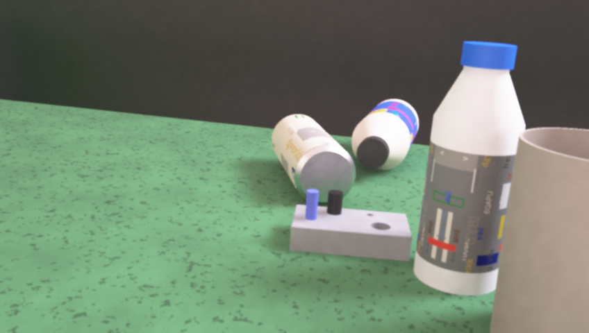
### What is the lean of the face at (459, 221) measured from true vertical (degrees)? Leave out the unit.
0

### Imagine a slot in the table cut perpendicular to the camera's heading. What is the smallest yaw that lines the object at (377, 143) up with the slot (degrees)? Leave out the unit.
73

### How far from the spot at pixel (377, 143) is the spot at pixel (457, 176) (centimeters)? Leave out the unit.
21.4

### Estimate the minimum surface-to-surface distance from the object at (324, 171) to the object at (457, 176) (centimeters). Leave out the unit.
10.7

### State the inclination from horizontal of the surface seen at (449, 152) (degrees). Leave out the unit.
89

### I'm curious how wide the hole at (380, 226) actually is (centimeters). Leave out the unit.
1.4

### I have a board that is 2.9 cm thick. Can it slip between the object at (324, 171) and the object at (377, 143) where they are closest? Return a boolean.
False

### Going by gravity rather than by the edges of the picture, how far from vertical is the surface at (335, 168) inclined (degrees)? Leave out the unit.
0

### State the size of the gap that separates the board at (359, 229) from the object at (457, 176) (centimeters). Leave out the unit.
0.5

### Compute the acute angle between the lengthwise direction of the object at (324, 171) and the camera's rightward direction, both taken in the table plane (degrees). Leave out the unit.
79

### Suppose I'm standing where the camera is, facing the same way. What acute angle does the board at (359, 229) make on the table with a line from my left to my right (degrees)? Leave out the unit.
5

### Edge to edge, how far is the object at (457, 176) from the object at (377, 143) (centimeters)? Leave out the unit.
16.0

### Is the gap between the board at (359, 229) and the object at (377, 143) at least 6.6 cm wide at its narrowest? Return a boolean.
True

